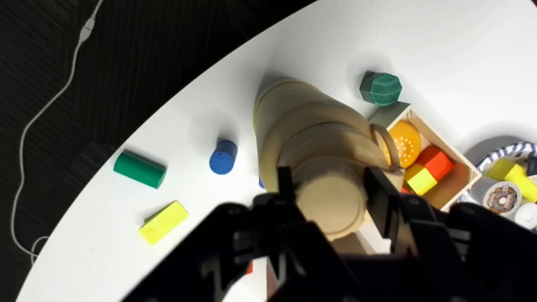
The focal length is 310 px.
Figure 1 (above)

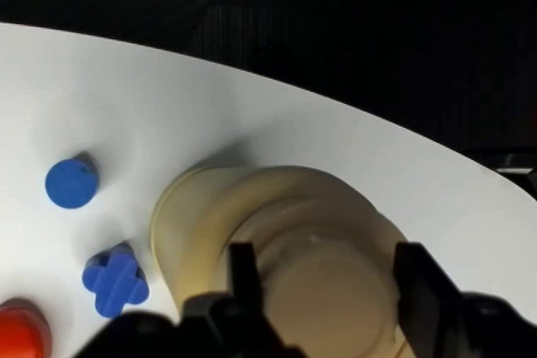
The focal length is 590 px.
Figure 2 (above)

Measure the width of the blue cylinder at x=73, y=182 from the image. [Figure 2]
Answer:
3 cm
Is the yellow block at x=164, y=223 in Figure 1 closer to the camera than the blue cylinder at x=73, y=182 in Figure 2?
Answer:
no
